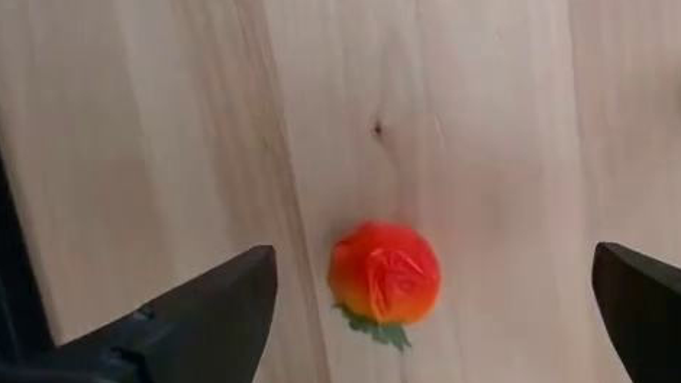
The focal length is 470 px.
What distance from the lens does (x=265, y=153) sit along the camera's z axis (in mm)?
154

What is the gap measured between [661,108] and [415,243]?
9.2 cm

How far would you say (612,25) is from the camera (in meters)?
0.139

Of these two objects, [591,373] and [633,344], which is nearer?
[633,344]

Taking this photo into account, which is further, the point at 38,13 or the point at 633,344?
the point at 38,13

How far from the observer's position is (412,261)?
133 mm

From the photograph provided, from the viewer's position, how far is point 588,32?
5.53 inches

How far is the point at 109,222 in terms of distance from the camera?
162mm

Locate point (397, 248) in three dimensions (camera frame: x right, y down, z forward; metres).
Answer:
(0.017, 0.016, 0.135)

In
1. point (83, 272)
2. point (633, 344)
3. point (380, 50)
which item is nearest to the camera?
point (633, 344)

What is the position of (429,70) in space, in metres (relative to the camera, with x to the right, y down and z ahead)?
(0.028, -0.038, 0.146)

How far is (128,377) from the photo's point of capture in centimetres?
6.0

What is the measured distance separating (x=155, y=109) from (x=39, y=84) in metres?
0.036

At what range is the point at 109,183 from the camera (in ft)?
0.525

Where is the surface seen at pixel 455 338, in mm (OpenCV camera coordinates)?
(41, 51, 162)

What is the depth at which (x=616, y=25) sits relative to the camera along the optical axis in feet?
0.457

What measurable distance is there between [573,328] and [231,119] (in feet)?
0.447

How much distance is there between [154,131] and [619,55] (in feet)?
0.492

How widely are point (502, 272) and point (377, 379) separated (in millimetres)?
58

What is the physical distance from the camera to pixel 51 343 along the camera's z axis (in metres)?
0.172

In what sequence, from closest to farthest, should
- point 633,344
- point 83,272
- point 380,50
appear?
point 633,344 → point 380,50 → point 83,272

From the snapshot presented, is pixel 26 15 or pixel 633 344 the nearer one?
pixel 633 344

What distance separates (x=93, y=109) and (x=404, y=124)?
9.8 cm
